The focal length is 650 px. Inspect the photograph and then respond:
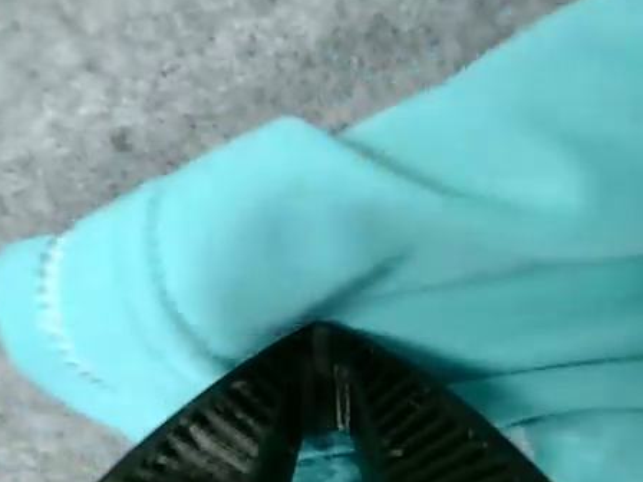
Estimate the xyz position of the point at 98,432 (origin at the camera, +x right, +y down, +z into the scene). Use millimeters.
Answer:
(-46, 40, 139)

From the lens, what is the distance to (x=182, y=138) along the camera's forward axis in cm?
11.6

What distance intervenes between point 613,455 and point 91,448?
104 millimetres

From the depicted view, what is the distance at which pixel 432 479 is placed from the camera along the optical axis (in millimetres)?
89

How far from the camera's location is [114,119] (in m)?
0.117

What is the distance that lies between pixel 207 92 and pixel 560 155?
6.0 centimetres

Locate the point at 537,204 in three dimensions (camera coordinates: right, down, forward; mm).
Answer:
(35, -6, 105)

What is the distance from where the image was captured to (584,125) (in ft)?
0.337

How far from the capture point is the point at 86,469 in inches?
5.61

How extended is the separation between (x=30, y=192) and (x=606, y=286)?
0.342 feet

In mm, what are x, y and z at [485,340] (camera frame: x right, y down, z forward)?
(30, 18, 116)

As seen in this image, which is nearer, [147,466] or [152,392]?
[147,466]

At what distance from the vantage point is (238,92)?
0.113 meters

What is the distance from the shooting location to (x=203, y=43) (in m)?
0.111

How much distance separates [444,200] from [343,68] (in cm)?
2.8

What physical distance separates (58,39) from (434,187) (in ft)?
0.225

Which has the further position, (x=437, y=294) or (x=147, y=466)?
(x=437, y=294)

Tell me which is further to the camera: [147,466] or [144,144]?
[144,144]

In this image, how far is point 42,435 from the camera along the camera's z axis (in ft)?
0.460

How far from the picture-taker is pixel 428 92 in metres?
0.109
